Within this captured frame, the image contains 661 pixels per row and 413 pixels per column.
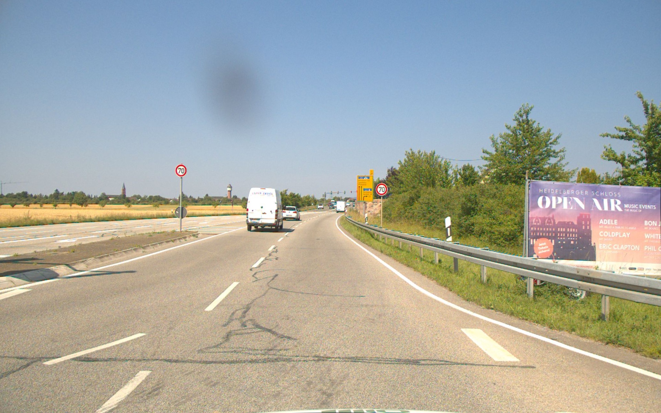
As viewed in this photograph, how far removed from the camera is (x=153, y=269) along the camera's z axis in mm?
13230

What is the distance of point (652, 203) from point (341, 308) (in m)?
7.11

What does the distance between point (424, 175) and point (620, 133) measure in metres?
25.2

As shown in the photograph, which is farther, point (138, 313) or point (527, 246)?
point (527, 246)

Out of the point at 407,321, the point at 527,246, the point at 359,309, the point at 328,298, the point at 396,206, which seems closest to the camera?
the point at 407,321

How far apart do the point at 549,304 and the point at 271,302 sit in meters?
4.44

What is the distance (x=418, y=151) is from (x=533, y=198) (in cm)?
4724

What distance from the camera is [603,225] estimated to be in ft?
36.9

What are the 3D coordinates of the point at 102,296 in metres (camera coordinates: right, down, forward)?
(-3.84, 1.46, 9.16)

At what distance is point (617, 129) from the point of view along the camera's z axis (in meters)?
21.2

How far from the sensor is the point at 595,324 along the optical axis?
7228 mm

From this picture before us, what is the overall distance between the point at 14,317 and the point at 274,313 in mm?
3458

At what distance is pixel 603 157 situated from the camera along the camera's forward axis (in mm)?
21549

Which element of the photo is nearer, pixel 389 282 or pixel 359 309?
pixel 359 309

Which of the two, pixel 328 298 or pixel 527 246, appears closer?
pixel 328 298

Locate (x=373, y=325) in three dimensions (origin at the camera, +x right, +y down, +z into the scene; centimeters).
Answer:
(50, 156, 742)

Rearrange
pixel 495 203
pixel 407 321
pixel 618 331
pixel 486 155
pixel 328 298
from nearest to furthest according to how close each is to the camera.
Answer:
pixel 618 331 → pixel 407 321 → pixel 328 298 → pixel 495 203 → pixel 486 155

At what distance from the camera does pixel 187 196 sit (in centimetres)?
2782

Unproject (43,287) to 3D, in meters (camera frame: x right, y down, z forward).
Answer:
(-5.28, 1.46, 10.04)

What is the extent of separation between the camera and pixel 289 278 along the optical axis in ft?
39.6

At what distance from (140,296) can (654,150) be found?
1896 cm

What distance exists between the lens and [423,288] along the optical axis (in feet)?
35.4

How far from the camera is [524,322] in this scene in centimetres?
765
